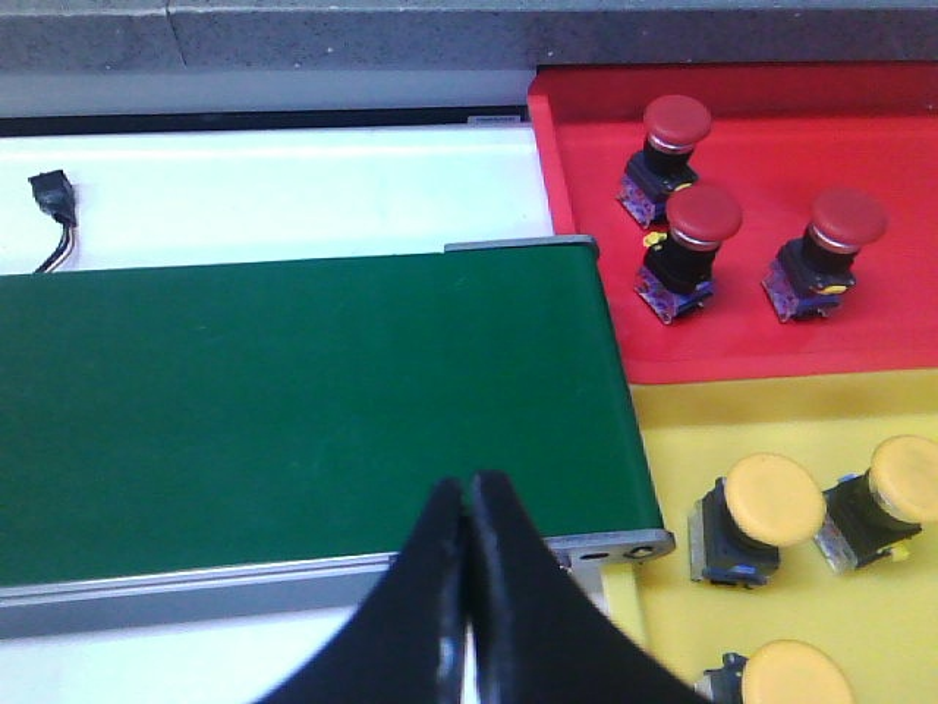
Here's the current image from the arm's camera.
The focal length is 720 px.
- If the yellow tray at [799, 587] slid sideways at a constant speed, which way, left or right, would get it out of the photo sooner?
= right
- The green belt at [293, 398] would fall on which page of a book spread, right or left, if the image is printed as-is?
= left
